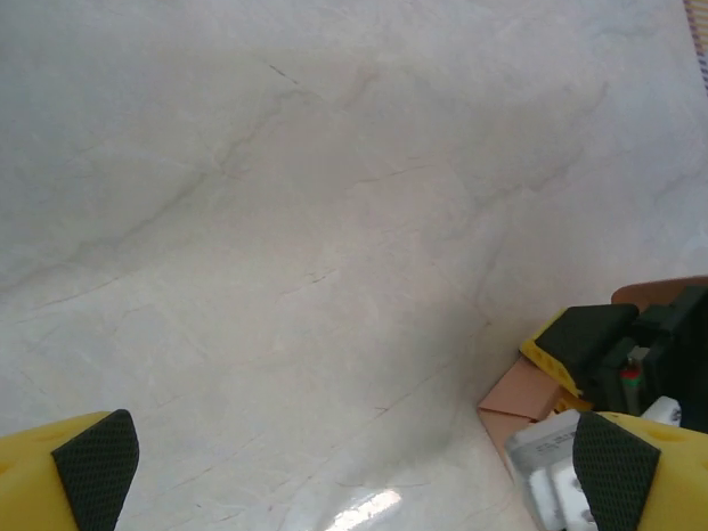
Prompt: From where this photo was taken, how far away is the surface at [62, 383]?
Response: 170 mm

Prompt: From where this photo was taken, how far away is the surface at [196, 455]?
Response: 191 mm

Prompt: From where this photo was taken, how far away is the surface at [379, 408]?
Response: 242 mm

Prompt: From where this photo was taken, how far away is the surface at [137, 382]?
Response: 184 mm

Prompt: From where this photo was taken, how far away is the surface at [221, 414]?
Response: 199 mm

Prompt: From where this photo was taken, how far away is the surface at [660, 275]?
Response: 427 mm

